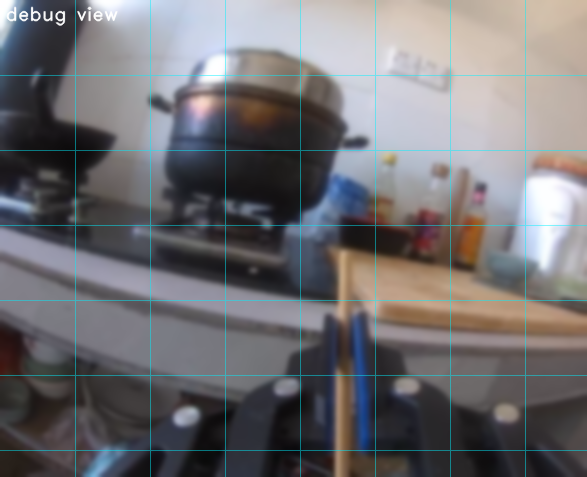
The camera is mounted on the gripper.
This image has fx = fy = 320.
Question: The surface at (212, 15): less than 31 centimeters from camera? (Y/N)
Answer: N

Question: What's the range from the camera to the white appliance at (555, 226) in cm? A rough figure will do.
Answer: 53 centimeters

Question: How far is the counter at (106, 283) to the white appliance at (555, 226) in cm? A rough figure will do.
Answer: 79 centimeters

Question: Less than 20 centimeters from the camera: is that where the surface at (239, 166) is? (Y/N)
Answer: N

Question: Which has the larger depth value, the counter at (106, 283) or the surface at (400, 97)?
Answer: the surface at (400, 97)

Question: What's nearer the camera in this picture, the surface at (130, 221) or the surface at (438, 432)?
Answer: the surface at (438, 432)

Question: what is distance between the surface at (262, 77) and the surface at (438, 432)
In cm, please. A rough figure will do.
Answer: 40 centimeters

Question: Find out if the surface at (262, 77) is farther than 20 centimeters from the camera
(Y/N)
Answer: Y

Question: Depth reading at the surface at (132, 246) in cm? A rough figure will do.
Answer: 33 centimeters

